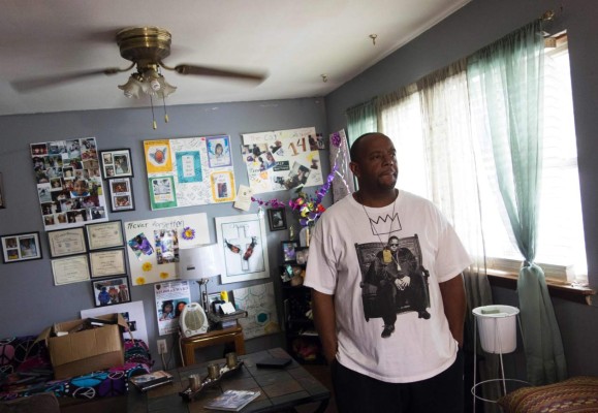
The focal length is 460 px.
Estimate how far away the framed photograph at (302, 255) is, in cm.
412.1
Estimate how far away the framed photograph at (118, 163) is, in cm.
402.3
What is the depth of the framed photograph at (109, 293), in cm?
398.2
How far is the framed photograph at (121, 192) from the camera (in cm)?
403.1
